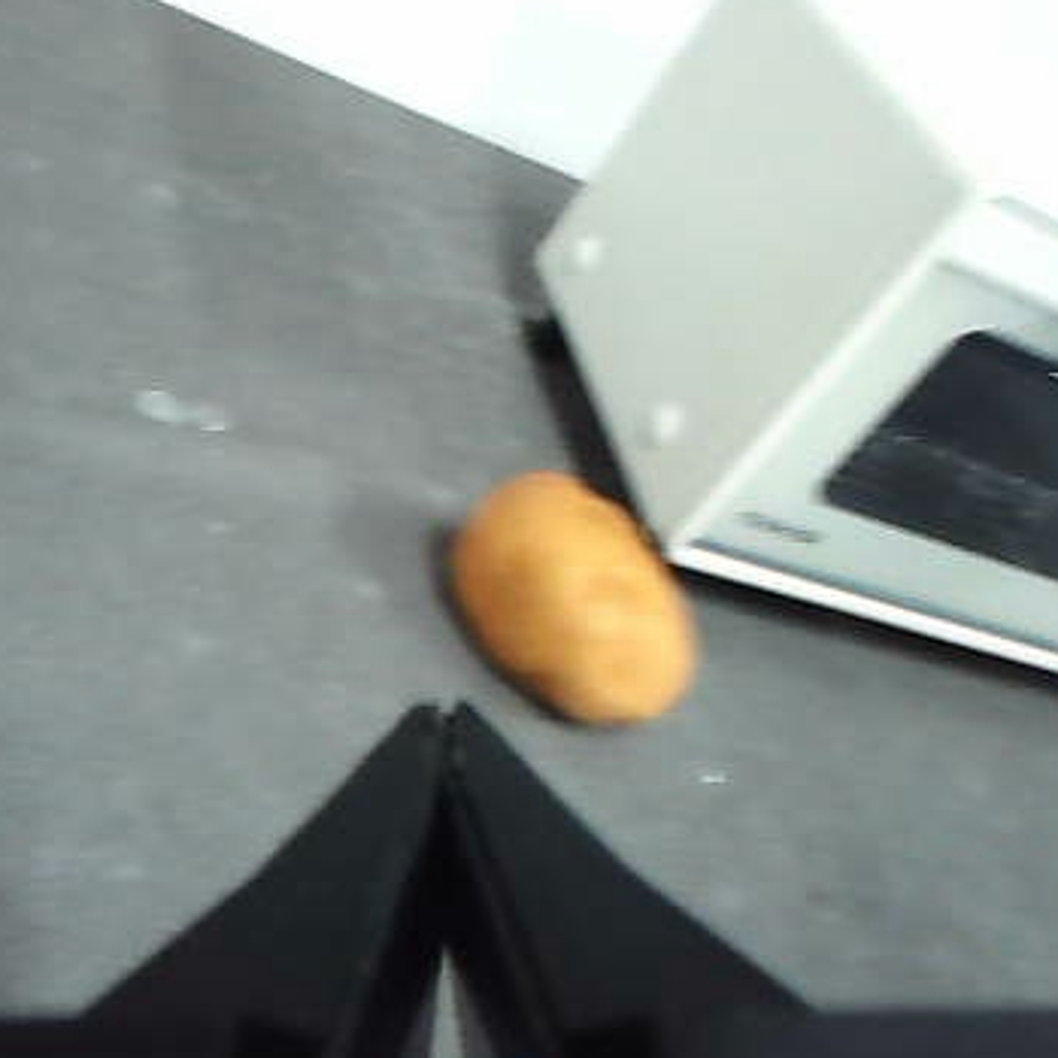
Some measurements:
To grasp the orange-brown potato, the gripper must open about 67 millimeters.
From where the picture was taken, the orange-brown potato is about 438 millimeters away.
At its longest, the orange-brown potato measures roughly 94 millimeters.
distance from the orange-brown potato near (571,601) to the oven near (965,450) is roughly 176 millimeters
